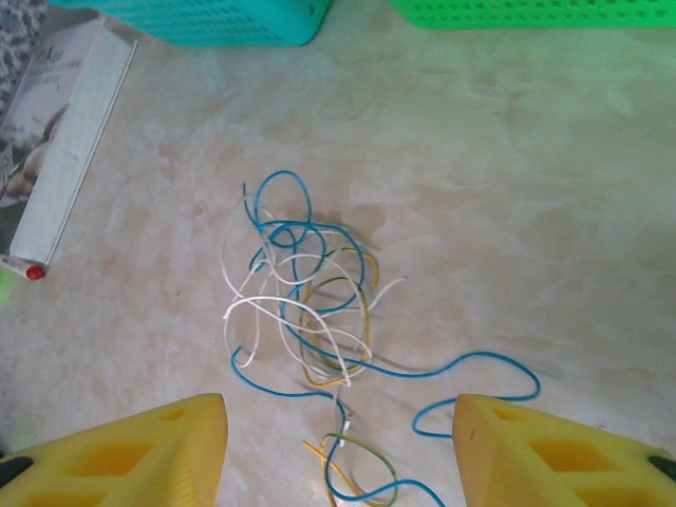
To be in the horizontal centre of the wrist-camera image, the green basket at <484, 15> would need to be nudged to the left.
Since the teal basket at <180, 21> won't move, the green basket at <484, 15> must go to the left in the image to meet it.
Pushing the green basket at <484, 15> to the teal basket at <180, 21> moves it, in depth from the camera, farther
